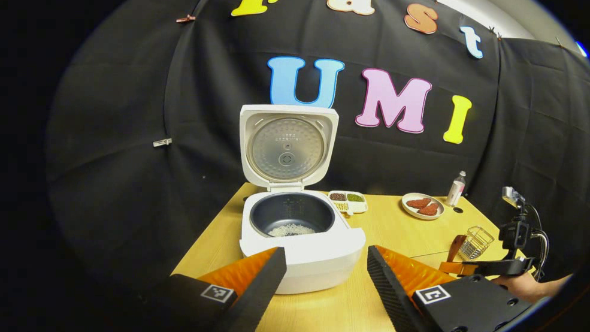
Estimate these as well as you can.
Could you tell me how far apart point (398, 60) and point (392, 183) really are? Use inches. About 27.2 inches
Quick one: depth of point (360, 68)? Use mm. About 685 millimeters
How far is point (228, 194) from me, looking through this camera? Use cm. About 94.5 centimeters
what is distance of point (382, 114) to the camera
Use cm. About 75.4 centimeters
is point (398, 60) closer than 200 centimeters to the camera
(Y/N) Y
